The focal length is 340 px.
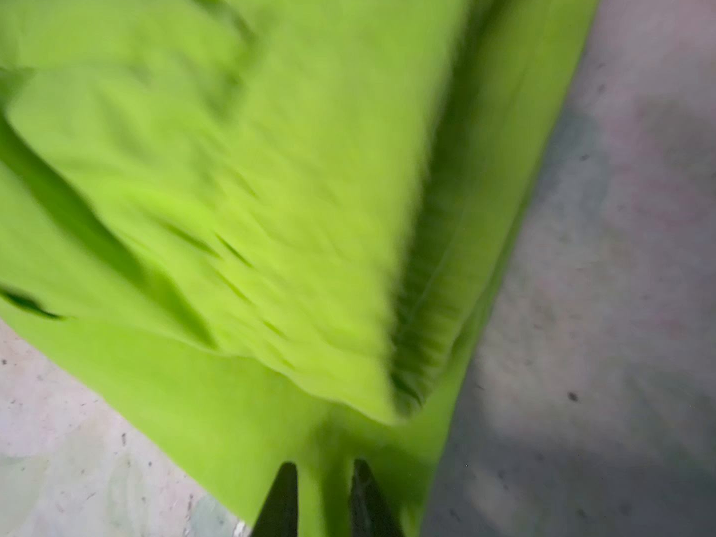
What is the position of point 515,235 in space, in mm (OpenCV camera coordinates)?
(51, -10, 119)

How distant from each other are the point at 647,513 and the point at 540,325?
0.169 feet

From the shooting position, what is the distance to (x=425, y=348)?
10.8cm

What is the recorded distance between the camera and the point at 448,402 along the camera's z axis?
0.110 meters

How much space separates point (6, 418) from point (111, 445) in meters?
0.068

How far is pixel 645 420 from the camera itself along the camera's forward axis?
0.103 m

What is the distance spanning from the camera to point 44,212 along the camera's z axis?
10.9 cm

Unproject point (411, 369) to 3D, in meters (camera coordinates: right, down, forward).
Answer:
(0.016, 0.030, 0.107)

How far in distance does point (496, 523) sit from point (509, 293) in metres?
0.065

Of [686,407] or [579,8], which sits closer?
[686,407]

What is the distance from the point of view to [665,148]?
11.7 centimetres

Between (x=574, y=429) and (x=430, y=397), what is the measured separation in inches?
1.60

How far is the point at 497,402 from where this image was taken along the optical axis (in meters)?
0.110

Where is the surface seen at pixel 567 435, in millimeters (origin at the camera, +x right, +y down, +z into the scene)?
(60, 46, 105)

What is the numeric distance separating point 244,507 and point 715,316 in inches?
6.03

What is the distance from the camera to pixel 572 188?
0.119 m

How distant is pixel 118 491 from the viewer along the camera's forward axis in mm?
125

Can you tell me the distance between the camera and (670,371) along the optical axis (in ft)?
0.343

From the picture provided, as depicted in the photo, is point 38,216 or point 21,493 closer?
point 38,216

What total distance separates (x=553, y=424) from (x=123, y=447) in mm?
159

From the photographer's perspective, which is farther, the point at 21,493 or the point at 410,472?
the point at 21,493
